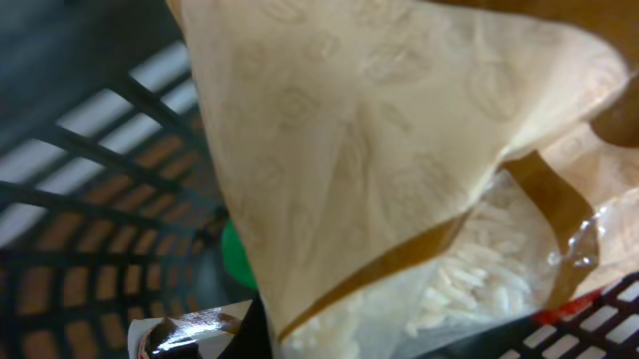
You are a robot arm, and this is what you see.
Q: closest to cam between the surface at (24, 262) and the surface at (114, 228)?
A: surface at (24, 262)
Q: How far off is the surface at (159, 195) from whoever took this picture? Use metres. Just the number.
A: 0.219
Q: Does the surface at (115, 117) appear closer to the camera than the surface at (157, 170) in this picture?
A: Yes.
